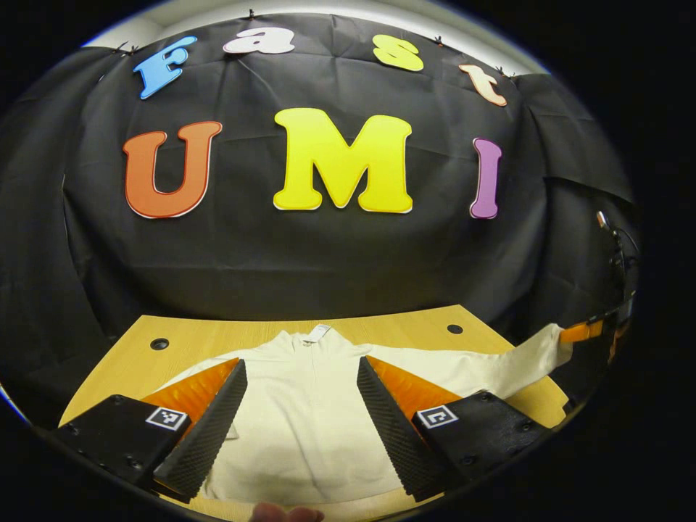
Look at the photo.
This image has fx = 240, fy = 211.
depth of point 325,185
53.2 cm
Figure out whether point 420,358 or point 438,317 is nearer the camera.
point 420,358
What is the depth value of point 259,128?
45.5 cm
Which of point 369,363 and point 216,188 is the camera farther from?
point 216,188
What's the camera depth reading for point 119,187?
38.4 cm
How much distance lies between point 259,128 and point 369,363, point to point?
59.2 cm
